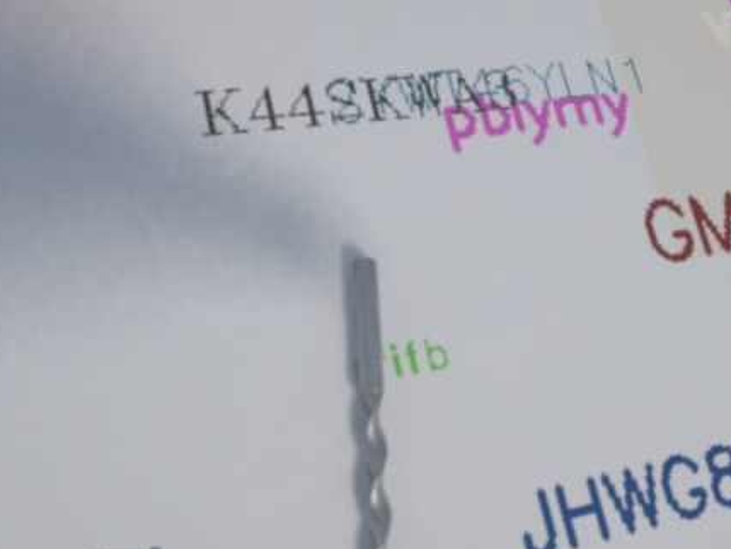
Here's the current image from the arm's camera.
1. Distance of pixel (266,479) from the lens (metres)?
Approximately 0.176 m
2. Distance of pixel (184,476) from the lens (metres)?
Approximately 0.173 m
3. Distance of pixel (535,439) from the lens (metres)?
Approximately 0.192 m
